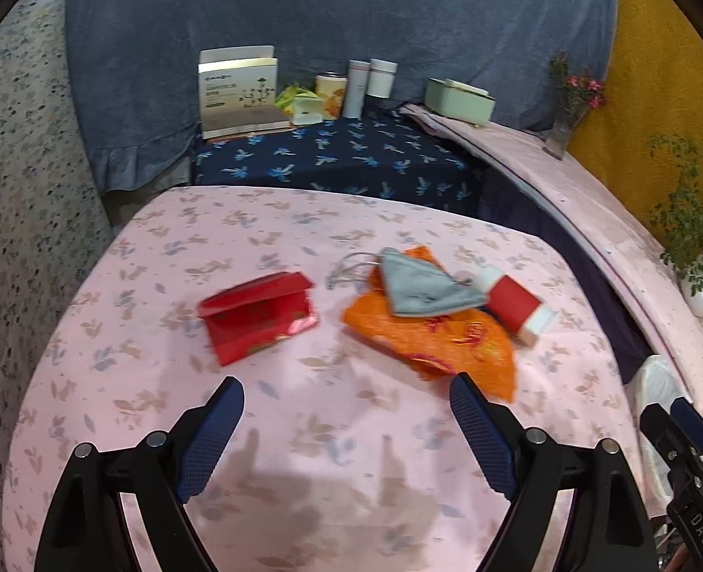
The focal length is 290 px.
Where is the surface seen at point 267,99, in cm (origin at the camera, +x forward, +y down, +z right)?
(66.0, -51.1, -22.4)

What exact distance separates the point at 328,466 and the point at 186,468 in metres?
0.136

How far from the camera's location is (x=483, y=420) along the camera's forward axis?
0.265 ft

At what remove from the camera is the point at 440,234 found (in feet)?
1.197

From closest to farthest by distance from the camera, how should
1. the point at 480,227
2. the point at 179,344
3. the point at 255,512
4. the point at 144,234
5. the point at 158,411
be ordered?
1. the point at 255,512
2. the point at 158,411
3. the point at 179,344
4. the point at 144,234
5. the point at 480,227

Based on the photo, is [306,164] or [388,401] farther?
[306,164]

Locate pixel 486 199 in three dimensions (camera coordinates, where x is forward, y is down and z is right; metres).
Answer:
(0.774, -0.256, 0.397)

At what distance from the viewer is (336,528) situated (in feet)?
0.464

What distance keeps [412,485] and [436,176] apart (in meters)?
0.665

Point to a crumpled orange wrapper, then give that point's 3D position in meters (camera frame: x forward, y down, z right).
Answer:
[434,334], at (0.200, 0.034, 0.059)

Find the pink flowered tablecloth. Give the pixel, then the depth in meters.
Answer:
(324, 463), 0.171 meters

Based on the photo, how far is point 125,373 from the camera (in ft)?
0.609

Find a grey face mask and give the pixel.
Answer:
(420, 286)

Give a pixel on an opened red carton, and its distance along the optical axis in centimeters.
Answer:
(257, 315), 22.4 centimeters

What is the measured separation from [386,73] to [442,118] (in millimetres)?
220

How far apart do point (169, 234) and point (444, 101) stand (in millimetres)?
791

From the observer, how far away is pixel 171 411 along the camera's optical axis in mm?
175

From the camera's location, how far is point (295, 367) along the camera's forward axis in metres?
0.216

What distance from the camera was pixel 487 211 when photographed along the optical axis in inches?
31.11

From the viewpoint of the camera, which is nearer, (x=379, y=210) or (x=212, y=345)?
(x=212, y=345)

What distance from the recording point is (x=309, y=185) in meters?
0.529
